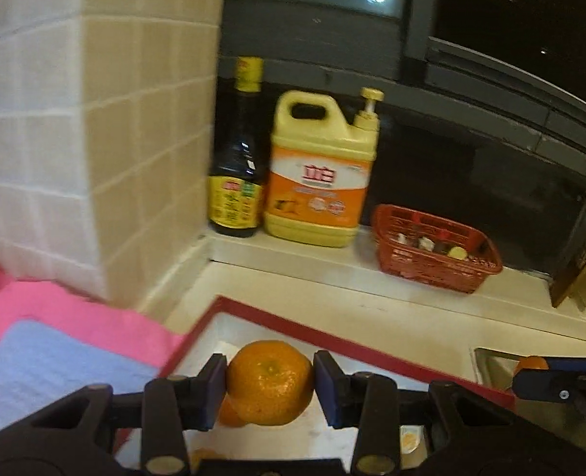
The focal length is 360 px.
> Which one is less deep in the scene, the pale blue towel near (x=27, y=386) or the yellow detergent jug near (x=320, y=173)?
The pale blue towel, I think.
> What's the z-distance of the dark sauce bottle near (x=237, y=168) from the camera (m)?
It's about 0.499 meters away.
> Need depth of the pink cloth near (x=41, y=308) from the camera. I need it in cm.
Approximately 29.3 centimeters.
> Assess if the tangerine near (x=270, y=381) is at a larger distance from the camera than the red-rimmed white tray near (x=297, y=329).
no
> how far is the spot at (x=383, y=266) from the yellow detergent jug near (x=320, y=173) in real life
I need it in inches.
Just about 6.4 inches.
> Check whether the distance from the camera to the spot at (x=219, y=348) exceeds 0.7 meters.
no
